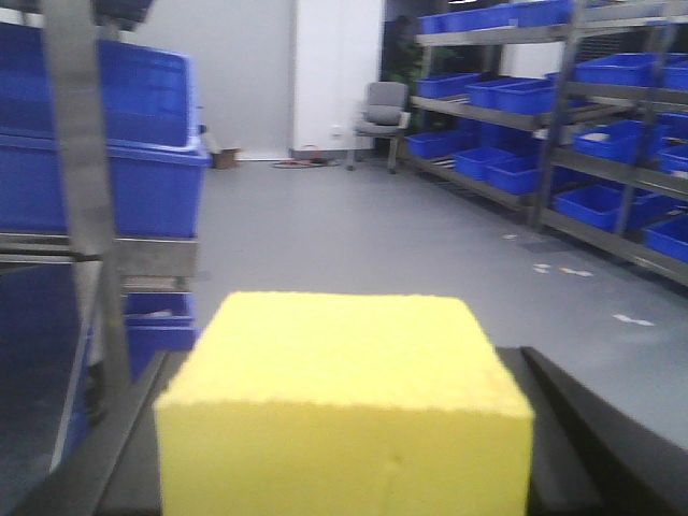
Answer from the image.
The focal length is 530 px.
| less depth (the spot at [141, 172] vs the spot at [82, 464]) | spot at [82, 464] |
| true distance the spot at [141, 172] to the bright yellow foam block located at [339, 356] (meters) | 0.817 |
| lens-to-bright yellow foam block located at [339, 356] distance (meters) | 0.082 |
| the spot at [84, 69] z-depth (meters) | 0.698 |
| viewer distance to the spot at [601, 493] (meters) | 0.079 |
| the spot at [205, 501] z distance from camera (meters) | 0.075 |
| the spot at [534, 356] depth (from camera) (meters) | 0.117 |
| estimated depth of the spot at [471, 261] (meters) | 3.114 |
